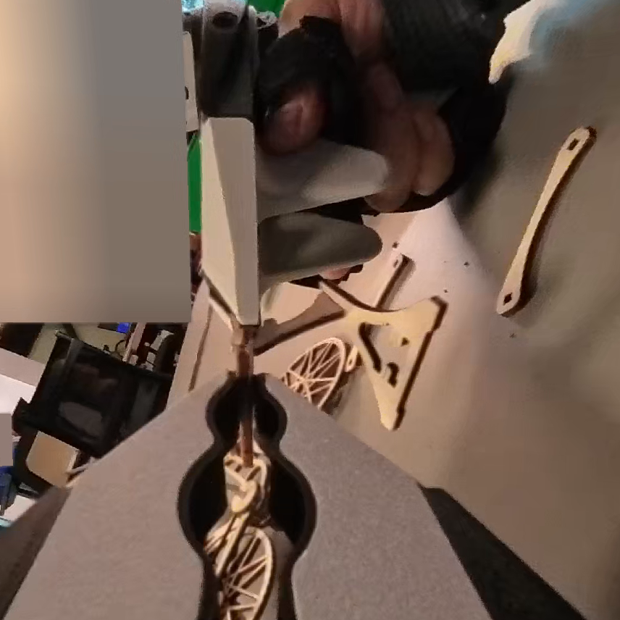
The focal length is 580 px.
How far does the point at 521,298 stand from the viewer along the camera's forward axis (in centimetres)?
18.1

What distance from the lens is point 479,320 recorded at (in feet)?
0.656

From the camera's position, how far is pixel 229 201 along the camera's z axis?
0.561 ft

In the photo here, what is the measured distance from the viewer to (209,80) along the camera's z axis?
7.52 inches

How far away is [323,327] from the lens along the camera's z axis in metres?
0.342

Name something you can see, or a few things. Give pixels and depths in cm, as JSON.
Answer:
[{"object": "curved strip", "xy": [547, 204], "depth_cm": 19.1}]

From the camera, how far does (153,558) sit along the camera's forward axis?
75mm

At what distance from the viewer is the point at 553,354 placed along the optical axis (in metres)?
0.160

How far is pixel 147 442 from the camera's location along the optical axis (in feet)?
0.332
